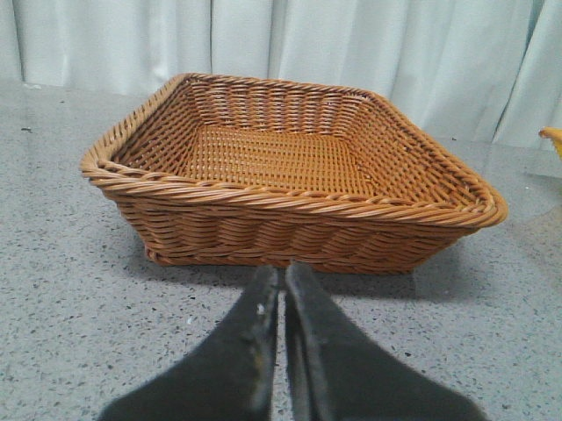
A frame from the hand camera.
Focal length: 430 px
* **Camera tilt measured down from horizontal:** 26 deg
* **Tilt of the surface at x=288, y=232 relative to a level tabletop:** 57 deg
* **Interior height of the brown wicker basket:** 5.6 cm
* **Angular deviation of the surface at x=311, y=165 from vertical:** 89 deg
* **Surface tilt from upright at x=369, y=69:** 4 deg
